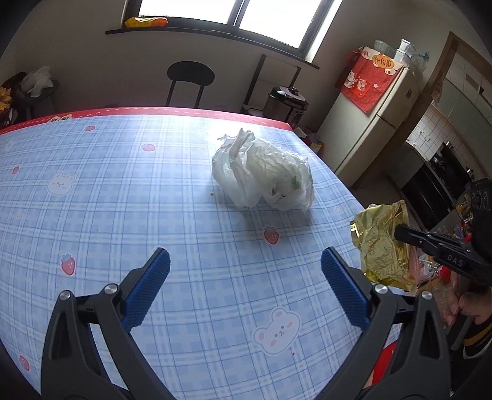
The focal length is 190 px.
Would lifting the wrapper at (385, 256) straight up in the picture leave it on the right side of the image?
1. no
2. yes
2
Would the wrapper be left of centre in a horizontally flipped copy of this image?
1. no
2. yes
2
